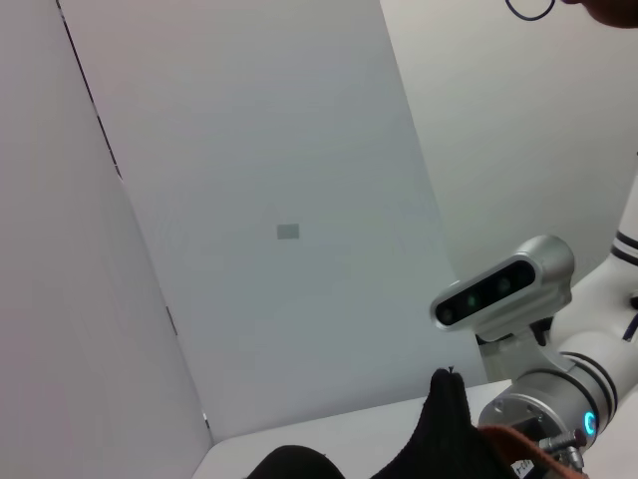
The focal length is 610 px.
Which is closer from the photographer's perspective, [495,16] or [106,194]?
[106,194]

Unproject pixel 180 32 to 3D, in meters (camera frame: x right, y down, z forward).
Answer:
(-0.174, -0.279, 0.811)

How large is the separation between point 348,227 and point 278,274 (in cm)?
12.1

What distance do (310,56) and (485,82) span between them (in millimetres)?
976

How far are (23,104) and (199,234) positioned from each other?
0.28m

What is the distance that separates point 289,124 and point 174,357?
0.37 m

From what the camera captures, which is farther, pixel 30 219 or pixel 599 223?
pixel 599 223

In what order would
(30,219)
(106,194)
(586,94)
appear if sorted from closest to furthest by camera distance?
(30,219) < (106,194) < (586,94)

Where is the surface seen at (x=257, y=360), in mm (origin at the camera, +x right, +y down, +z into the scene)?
(-80, 172, 886)

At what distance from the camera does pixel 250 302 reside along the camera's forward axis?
2.856ft

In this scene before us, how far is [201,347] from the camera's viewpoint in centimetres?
89.1

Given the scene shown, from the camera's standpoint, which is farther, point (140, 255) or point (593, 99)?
point (593, 99)

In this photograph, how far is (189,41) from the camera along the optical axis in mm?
812

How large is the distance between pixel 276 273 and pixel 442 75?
3.347 ft

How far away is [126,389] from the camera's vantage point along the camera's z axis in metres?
0.74

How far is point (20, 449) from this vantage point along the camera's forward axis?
553mm

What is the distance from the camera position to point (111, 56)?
826mm

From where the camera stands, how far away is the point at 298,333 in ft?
2.86

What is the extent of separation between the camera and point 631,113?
5.144 feet

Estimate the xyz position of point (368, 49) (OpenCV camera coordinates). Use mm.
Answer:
(73, -251, 792)

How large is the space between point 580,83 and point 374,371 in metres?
1.08

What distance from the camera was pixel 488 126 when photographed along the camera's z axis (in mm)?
1660

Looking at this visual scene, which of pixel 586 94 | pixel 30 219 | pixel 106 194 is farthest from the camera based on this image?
pixel 586 94
